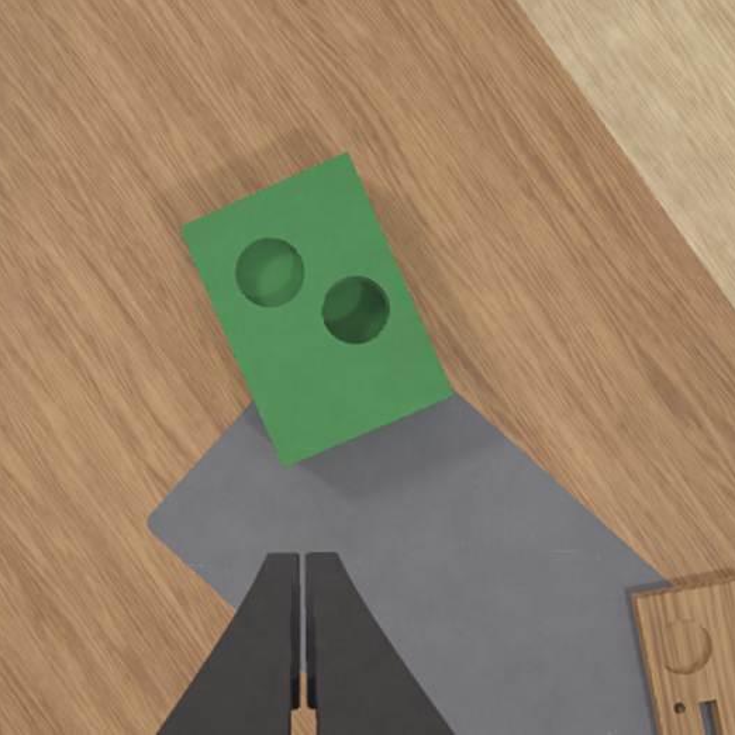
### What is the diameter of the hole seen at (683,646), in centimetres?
Roughly 4 cm

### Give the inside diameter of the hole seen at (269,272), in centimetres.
Roughly 4 cm

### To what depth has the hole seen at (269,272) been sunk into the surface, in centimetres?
Roughly 1 cm

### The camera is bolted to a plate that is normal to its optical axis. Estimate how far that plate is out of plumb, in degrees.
Roughly 87°

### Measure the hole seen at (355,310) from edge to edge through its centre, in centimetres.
Roughly 4 cm

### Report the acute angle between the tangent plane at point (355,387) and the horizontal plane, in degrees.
Roughly 0°

